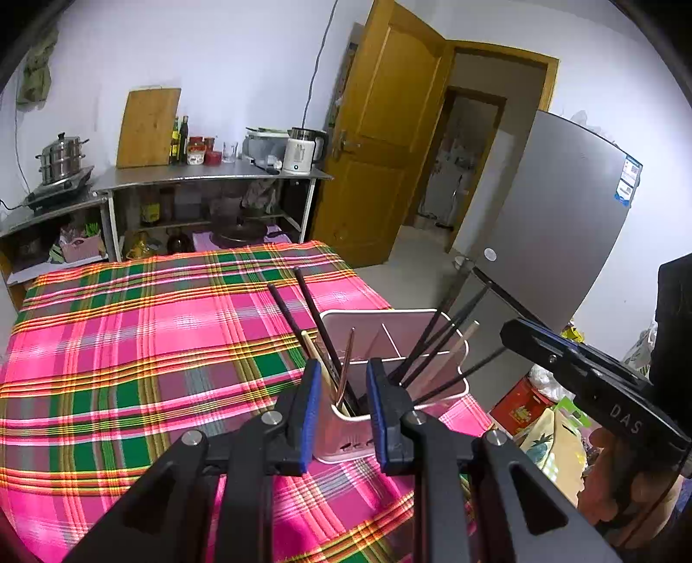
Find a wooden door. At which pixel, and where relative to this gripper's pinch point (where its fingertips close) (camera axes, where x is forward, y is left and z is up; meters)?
[381,143], offset (1.310, -0.244, 0.987)

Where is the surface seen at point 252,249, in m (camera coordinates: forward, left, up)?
(0.571, 0.202, 0.109)

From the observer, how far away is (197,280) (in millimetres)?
436

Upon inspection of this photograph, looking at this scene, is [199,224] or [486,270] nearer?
[486,270]

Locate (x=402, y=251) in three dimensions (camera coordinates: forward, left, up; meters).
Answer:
(2.569, -0.605, 0.454)

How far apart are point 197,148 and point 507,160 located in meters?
2.674

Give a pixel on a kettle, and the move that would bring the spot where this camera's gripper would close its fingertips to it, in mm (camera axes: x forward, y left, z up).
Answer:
[303,150], offset (988, 182, 735)

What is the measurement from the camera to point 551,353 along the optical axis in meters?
0.109

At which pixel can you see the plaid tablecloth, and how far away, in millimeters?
(152, 338), 302 millimeters

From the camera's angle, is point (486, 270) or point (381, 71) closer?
point (486, 270)

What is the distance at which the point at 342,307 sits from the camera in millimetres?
471

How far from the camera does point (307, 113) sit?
139.4 cm

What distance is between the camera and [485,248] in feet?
3.221

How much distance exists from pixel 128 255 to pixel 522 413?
2160 millimetres

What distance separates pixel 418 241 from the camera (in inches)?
116.16

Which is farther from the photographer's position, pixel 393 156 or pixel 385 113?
pixel 393 156

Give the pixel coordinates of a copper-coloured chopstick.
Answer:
[345,368]

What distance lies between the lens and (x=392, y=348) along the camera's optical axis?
254 millimetres

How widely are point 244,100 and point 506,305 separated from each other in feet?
5.532

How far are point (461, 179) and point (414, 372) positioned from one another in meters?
4.094

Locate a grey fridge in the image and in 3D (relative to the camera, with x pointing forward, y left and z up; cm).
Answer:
[554, 243], at (73.4, -78.1, 20.1)

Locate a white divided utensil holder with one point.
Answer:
[408, 327]

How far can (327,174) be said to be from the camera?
1.310 m
